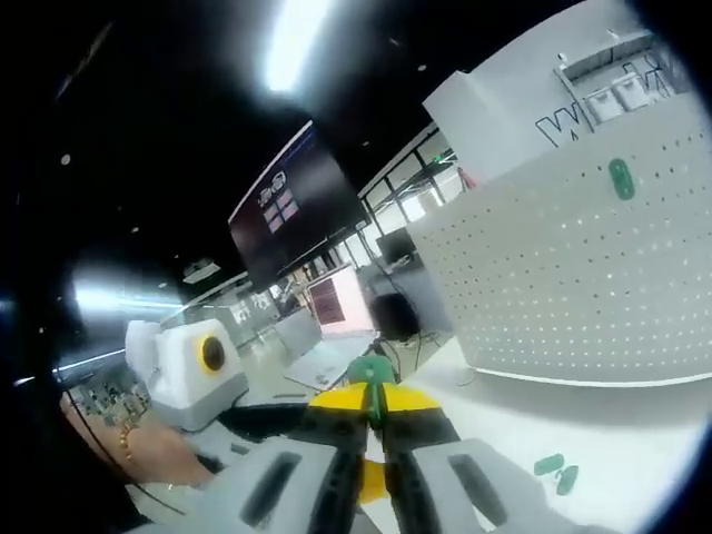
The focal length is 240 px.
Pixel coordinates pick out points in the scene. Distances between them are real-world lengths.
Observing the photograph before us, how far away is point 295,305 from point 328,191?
472.3 cm

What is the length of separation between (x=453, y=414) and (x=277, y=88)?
239.8 cm

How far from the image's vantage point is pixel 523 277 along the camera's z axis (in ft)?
0.983

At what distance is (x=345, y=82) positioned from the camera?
187.6 centimetres

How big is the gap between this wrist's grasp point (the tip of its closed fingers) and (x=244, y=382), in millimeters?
113

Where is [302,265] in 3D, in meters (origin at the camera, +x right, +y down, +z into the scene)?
(-0.225, -0.025, 0.742)

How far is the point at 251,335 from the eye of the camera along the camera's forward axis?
18.772 feet

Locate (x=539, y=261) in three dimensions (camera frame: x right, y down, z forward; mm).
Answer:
(233, -15, 267)

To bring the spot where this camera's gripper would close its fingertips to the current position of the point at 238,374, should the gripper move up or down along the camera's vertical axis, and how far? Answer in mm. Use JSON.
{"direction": "down", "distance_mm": 19}

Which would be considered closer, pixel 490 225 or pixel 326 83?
pixel 490 225

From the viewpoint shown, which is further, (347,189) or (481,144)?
(481,144)

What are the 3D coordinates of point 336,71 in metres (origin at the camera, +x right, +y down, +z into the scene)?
(-0.344, -1.984, 1.669)

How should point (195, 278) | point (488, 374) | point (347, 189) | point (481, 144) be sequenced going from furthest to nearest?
point (195, 278) > point (481, 144) > point (347, 189) > point (488, 374)

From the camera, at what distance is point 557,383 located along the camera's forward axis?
29.1 centimetres

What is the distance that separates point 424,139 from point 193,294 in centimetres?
620.6

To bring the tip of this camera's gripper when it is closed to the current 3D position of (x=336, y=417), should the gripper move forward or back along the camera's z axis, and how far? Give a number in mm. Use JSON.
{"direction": "back", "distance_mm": 58}

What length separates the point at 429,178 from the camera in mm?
3957

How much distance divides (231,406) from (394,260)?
9.526 ft

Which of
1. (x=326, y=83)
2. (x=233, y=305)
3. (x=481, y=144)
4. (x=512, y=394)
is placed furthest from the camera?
(x=233, y=305)

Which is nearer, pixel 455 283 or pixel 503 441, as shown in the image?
pixel 503 441

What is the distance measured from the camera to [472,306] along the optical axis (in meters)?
0.413

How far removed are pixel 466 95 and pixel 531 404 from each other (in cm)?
299.8

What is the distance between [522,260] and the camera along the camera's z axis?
29.0 cm

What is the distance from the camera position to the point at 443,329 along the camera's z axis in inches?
102.47

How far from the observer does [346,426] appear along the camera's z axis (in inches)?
2.58

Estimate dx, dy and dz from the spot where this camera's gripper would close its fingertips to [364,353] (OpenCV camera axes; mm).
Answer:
(-32, 179, 533)

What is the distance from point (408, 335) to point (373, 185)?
148.02 inches
